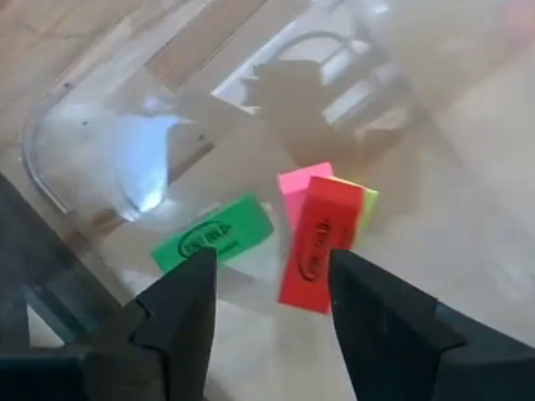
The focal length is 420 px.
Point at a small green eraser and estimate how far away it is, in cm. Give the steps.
Location: (236, 226)
Edges: (161, 267), (265, 212)
Apparent size = √((265 − 161)² + (267 − 212)²) = 118 px
Actual size ≈ 5.3 cm
Depth = focal length × actual size ÷ apparent size = 420 × 5.3 ÷ 118 = 18.9 cm
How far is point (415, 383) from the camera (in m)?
0.065
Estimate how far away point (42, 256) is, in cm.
18.5
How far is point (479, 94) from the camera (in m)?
0.158
